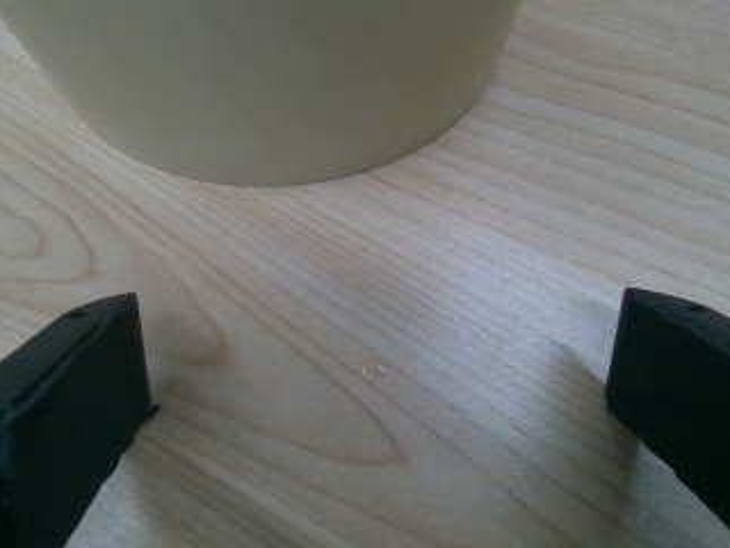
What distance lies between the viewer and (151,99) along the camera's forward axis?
0.095 meters

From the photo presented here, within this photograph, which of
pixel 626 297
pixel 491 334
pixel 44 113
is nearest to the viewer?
pixel 626 297

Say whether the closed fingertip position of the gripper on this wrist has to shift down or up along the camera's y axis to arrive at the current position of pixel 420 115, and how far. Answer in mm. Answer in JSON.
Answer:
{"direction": "up", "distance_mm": 43}

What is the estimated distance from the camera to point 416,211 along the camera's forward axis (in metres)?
0.118

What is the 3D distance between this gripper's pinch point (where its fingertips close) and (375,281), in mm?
6

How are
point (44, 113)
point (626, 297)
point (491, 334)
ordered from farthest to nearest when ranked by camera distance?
point (44, 113), point (491, 334), point (626, 297)

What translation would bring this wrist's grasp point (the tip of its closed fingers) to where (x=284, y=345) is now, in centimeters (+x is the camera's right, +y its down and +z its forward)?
(-1.8, 0.8, -1.2)

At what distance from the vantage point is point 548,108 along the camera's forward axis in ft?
0.445

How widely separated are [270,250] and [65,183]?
5.5 cm

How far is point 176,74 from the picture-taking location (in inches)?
3.47

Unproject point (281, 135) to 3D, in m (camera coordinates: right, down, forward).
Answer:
(-0.018, -0.029, 0.103)

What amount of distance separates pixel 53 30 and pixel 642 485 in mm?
136

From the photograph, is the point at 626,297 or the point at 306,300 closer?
the point at 626,297

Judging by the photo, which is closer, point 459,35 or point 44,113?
point 459,35

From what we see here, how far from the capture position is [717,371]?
6.8cm

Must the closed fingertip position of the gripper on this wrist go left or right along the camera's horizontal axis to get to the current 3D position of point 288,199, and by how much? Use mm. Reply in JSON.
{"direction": "left", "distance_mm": 20}

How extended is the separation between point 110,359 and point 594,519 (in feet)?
0.279

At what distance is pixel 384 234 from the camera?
0.115 m

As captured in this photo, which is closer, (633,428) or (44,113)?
(633,428)

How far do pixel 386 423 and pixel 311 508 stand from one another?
0.067ft

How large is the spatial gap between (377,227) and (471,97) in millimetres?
43

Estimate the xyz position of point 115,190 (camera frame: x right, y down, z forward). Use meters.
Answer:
(-0.060, -0.020, 0.116)

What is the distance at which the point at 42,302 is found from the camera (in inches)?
4.03

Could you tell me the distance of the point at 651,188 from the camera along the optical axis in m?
0.125

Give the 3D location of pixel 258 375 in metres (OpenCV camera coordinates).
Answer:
(-0.021, 0.020, 0.098)

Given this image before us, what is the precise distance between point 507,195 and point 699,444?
0.220 feet

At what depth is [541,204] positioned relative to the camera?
121 mm
